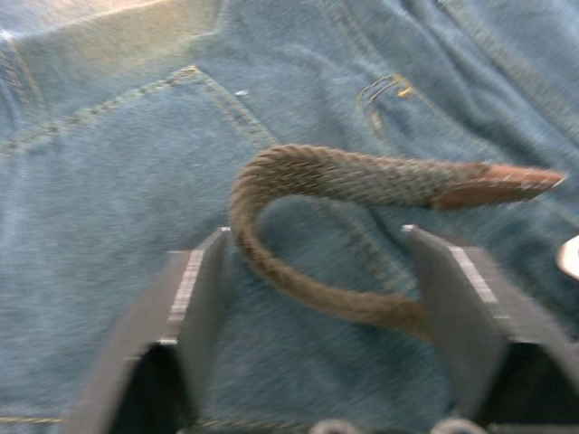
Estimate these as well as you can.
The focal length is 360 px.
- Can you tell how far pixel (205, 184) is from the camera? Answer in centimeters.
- Approximately 14 cm.
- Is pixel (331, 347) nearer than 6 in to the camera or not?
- yes
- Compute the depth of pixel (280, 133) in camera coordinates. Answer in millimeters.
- It's roughly 156 mm from the lens.
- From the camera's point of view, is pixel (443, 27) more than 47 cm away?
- no
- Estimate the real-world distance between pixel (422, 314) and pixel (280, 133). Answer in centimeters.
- It comes to 9 cm.
